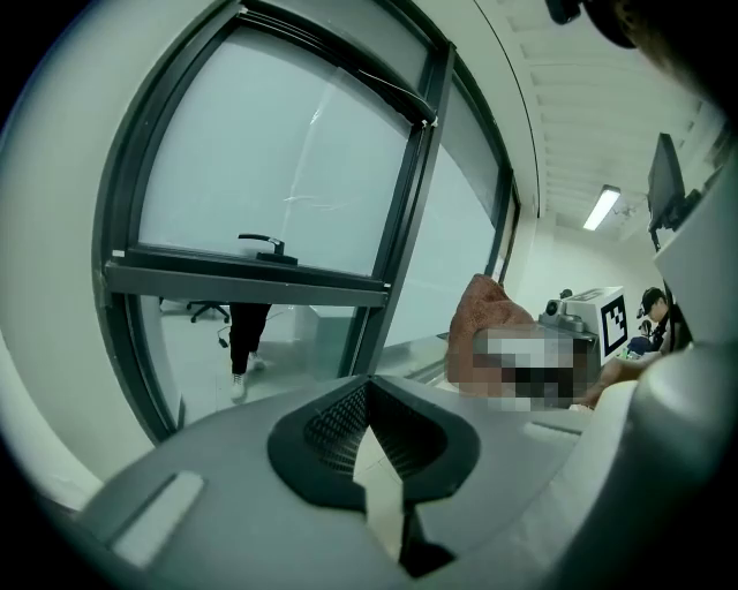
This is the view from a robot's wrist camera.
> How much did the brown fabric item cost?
The photo gives no way to tell what it cost.
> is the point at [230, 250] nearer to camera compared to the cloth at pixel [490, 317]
no
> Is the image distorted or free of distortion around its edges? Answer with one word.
Distorted
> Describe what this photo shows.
This is a wide, fisheye-style view of a pale indoor room, with a dark-framed window on the left and part of a gripper or similar device in the foreground. A person's legs in dark trousers show through the lower pane, and a brown fabric item sits to the right near a box with a black-and-white square marker. Farther back on the right is a person in a dark cap.
